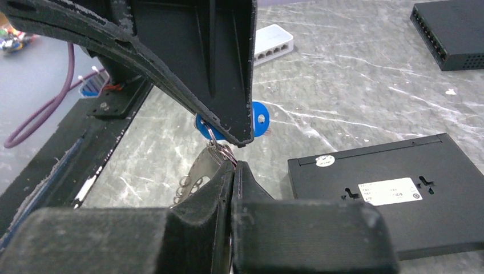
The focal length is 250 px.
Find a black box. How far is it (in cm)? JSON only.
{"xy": [434, 222], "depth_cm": 18.9}
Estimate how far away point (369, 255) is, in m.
0.03
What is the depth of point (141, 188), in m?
0.29
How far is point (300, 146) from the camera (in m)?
0.29
